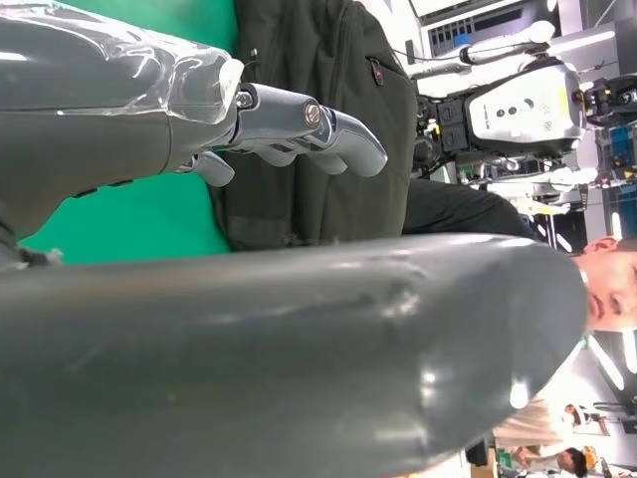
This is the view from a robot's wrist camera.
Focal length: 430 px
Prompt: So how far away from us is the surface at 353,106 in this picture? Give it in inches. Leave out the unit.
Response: 18.2

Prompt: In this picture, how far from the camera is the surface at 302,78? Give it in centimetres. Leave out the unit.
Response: 45.7

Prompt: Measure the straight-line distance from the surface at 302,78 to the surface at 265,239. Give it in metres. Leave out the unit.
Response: 0.177

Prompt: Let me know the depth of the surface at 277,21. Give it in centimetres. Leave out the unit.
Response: 48.6

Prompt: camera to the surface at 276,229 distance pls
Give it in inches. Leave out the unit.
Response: 17.5

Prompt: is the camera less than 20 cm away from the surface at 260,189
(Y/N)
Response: N

